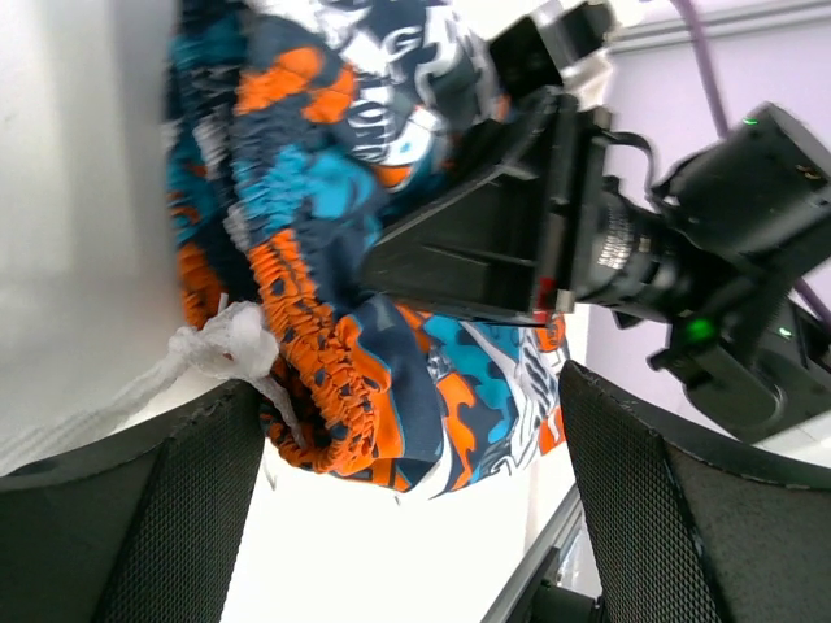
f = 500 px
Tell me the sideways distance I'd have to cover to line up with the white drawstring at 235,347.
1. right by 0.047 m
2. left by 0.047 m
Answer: 2
